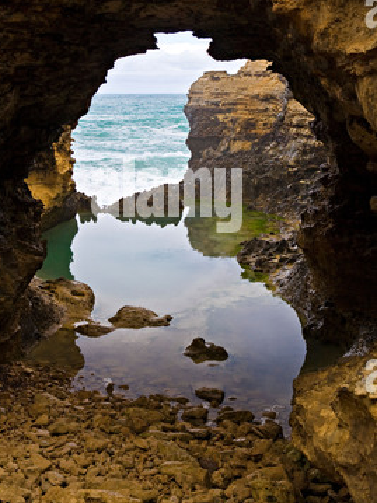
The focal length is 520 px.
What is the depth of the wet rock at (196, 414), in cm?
755.5
